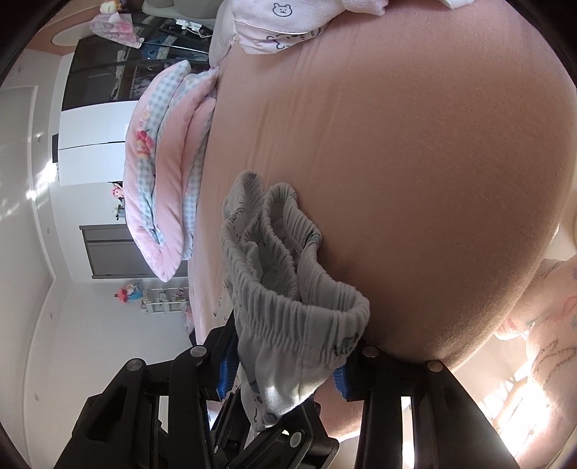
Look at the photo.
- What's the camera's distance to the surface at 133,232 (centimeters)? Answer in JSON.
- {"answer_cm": 79.4}
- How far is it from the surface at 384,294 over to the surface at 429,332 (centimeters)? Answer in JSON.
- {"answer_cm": 2.4}
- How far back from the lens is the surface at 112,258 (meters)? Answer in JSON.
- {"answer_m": 2.500}
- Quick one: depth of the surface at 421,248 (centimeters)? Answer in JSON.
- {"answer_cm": 6.3}
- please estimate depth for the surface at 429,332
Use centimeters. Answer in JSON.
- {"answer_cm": 5.9}
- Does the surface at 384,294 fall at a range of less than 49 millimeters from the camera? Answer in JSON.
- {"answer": false}
